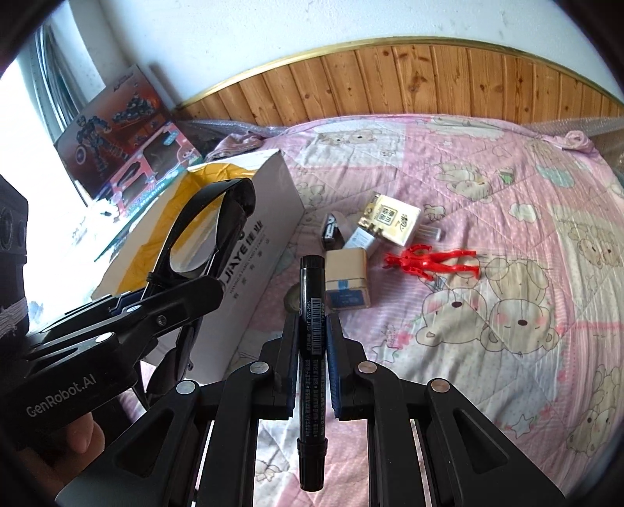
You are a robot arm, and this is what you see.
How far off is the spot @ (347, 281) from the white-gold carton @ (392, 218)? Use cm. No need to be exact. Estimated: 11 centimeters.
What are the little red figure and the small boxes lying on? A pink quilt with cartoon animals
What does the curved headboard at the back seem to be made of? Wood
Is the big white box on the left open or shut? Open at the top
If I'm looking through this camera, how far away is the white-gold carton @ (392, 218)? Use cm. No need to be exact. The depth is 29 centimeters.
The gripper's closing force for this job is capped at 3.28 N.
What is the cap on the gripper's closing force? The closing force is capped at 3.28 N.
